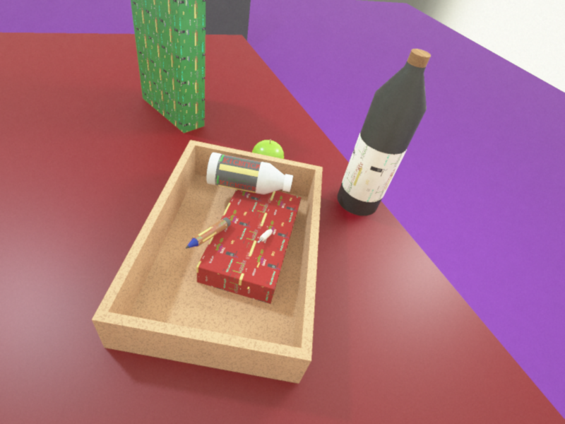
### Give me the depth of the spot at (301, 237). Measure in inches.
25.6 inches

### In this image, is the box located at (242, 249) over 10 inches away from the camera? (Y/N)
Y

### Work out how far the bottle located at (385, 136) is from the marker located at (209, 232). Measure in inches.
12.9 inches

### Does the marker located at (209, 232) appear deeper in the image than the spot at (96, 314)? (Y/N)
Y

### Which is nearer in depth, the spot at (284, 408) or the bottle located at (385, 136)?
the spot at (284, 408)

